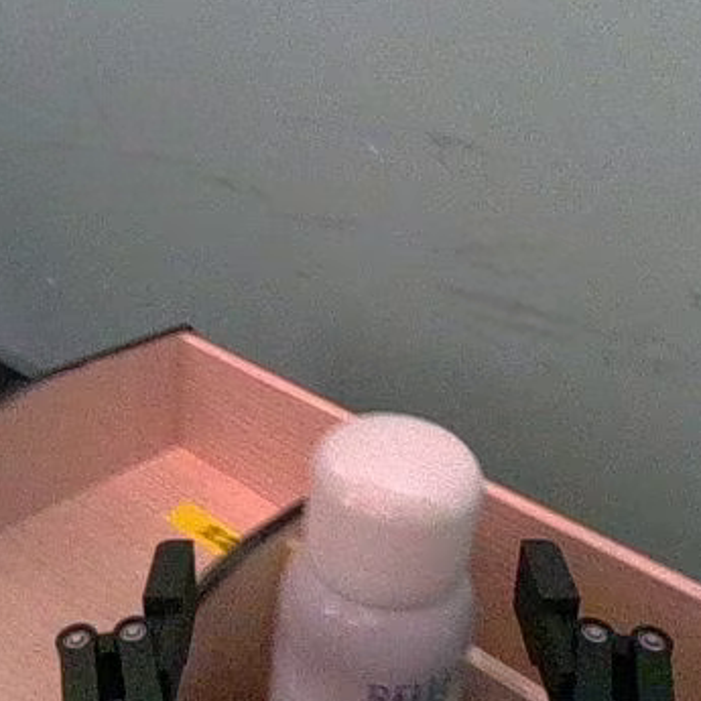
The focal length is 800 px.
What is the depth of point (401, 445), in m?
0.165
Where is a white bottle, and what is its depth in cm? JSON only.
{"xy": [376, 596], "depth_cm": 15.9}
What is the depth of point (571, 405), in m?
0.319
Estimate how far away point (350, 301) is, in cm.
37.3
